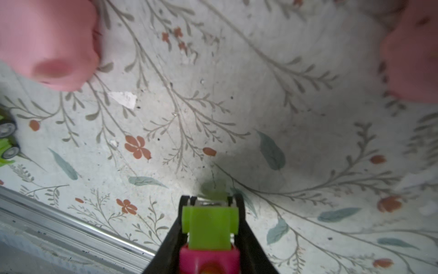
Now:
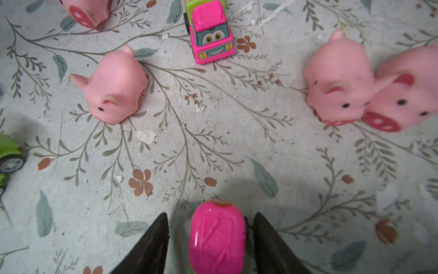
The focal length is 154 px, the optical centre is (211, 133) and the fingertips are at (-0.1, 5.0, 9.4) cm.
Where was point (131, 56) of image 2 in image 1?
out of view
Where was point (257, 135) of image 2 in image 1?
[273, 101]
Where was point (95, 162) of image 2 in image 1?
[83, 126]
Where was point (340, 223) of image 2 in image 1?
[342, 194]
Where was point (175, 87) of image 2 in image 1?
[143, 15]
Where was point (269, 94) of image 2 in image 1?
[312, 27]
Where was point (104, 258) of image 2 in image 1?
[128, 195]
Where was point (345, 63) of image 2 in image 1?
out of view
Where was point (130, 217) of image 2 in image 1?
[137, 173]
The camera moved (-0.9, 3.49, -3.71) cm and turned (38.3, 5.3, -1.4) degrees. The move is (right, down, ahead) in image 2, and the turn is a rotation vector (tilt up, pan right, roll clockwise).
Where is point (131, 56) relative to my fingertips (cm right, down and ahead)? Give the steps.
Match in image 1: out of view, so can't triangulate
Depth by eye ≈ 10.1 cm
Right of the camera ≈ -5.2 cm
Down from the camera ≈ -4.7 cm
Offset = (right, down, depth) - fingertips = (-5.2, -4.7, 10.1) - (-0.1, 5.0, 9.4) = (-5.1, -9.7, 0.7) cm
If I closed now, would that point be between the fingertips? no
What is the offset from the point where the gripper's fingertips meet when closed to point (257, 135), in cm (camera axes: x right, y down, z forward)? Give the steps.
Match in image 1: (273, 101)
Lens distortion: small
Corrected for the turn = (273, 101) rotated by (-38.3, -5.3, 1.4) degrees = (261, 211)
Shift in y = 211 - 135 = 76 px
Pixels from centre = 211 - 133 = 78 px
Depth = (focal length · move down - pixels from centre · move ahead) / shift = (154 · 3.49 - 78 · (-3.71)) / 76 = (537.46 - (-289.38)) / 76 = 826.84 / 76 = 10.9 cm
Right of the camera = (x - centre x) · depth / focal length = (257 - 211) · 10.9 / 154 = 3.3 cm
Down from the camera = (y - centre y) · depth / focal length = (135 - 133) · 10.9 / 154 = 0.1 cm
Offset = (right, down, depth) - fingertips = (3.3, 0.1, 10.9) - (-0.1, 5.0, 9.4) = (3.4, -4.9, 1.5) cm
If I closed now, would that point be between the fingertips? no
